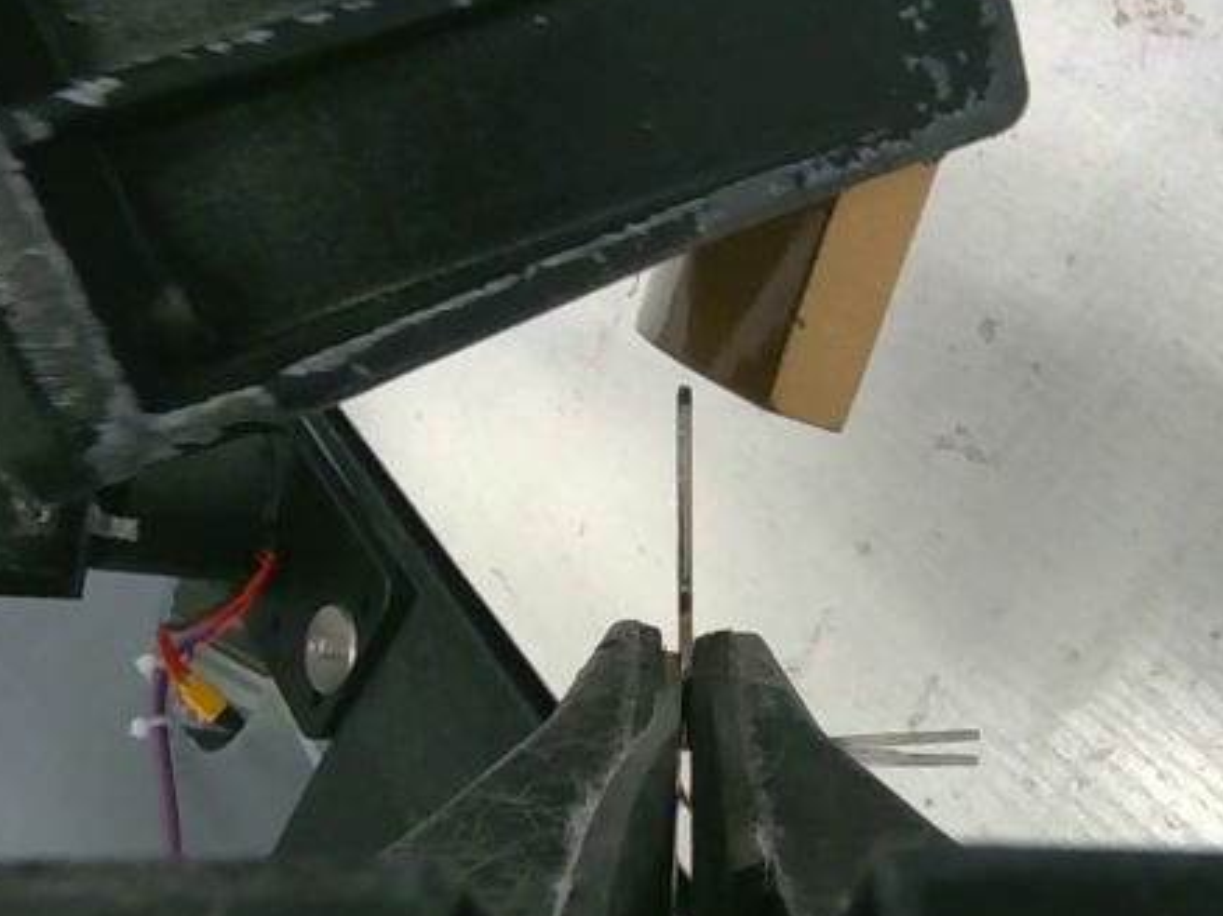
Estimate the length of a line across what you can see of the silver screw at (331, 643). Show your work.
Actual size ≈ 3.0 cm
Opposite edges: (323, 694), (338, 606)
Size in the image = √((338 − 323)² + (694 − 606)²) = 89 px
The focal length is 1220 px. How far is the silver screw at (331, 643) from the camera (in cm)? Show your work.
Depth = focal length × actual size ÷ size in the image = 1220 × 3.0 ÷ 89 = 41.1 cm
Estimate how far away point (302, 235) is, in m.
0.094
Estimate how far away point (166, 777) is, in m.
0.485
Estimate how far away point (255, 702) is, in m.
0.454
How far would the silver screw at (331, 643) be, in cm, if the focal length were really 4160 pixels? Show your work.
Depth = focal length × actual size ÷ size in the image = 4160 × 3.0 ÷ 89 = 140.2 cm
